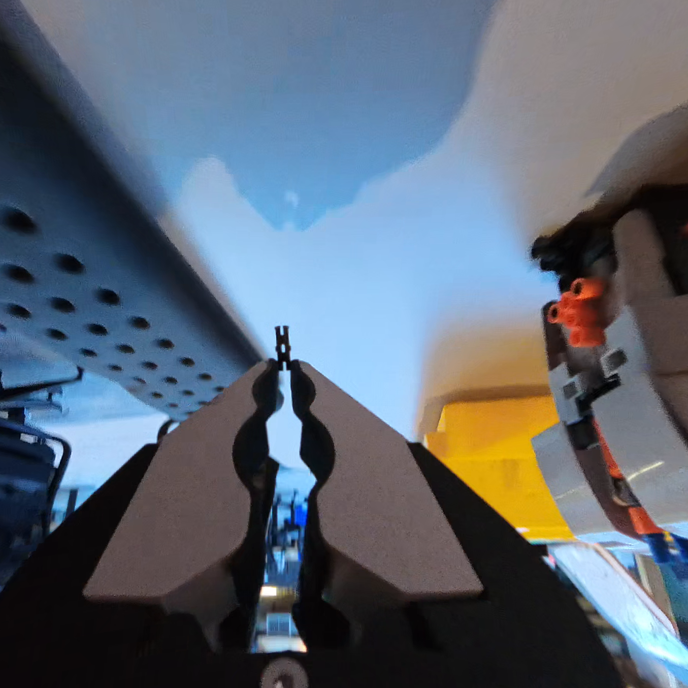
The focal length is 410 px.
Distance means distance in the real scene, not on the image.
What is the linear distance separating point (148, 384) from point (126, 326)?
7.1 cm

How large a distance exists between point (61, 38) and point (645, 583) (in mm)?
6262

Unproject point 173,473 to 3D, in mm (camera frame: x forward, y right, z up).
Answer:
(79, -37, -28)

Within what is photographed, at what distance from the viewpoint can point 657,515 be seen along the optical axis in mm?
127

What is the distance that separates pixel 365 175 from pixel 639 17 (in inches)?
2.90

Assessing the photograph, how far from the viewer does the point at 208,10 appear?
0.353 feet

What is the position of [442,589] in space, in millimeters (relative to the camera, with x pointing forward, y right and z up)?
(63, 15, -40)

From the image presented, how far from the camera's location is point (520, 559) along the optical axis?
2.74 inches

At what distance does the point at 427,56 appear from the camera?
0.405ft

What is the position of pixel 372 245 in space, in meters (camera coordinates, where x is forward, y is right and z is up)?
(0.183, 0.009, 0.039)

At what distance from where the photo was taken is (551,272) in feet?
0.686

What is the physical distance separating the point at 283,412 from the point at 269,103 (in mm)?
266

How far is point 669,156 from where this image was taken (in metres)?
0.161

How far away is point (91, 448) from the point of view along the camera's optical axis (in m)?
2.777

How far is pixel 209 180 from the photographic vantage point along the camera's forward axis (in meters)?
0.147

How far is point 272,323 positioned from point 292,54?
0.133 metres

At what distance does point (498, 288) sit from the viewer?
0.712 feet

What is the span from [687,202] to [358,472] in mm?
157
